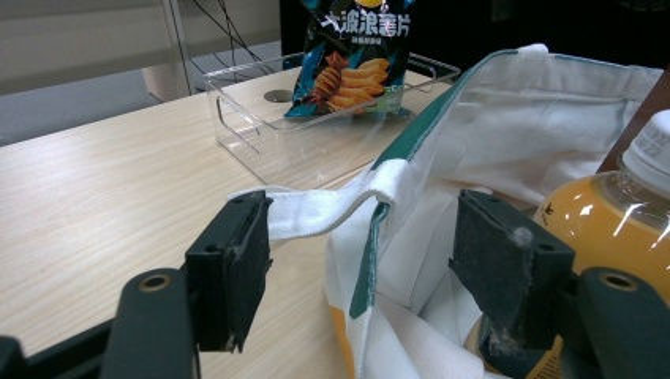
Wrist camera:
(1) need distance the bottle near column 609, row 229 to point column 312, row 40
Round it. Write numbers in words.
Solution: thirty-four centimetres
(2) Measure point column 199, row 176 to point column 413, row 180, straight line. Round it. Write numbers in words.
Solution: twenty-six centimetres
(3) What's the range from the camera to the bottle near column 609, row 229? Round it. Write numbers in words.
Solution: twelve centimetres
(4) How far into the scene is point column 443, row 169, counting from the camera? Round it. Write numbers in words.
Solution: twenty-seven centimetres
(5) I want the depth gap: how far behind point column 487, row 362 is point column 199, row 176? Round it. Write numbers in words.
Solution: seventeen centimetres
(6) which is deeper point column 63, row 146 or point column 105, row 109
Solution: point column 105, row 109
(7) Find the real distance, not the image one, between point column 63, row 146 and point column 443, row 169. Round it. Write numbers in words.
Solution: forty-one centimetres
